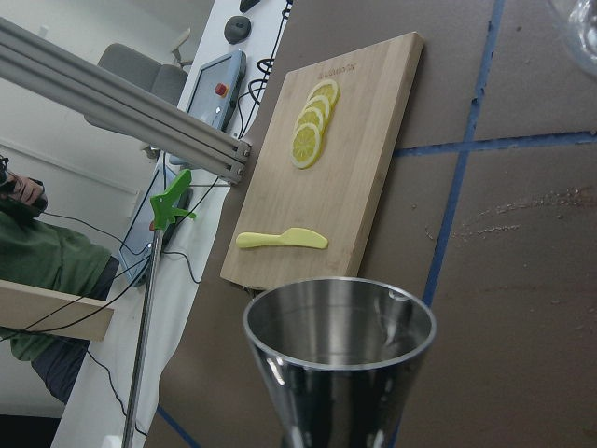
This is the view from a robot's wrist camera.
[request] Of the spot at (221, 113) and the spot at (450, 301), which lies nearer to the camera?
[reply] The spot at (450, 301).
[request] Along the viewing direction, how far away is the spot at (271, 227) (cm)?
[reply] 55.7 cm.
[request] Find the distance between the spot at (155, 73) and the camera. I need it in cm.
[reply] 208.9 cm.
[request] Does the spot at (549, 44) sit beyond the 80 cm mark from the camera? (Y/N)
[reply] N.
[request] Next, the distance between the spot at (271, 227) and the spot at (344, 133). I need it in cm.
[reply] 14.9 cm.
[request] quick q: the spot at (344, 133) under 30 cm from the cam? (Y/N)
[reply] N.
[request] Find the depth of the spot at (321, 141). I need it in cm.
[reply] 53.4 cm.
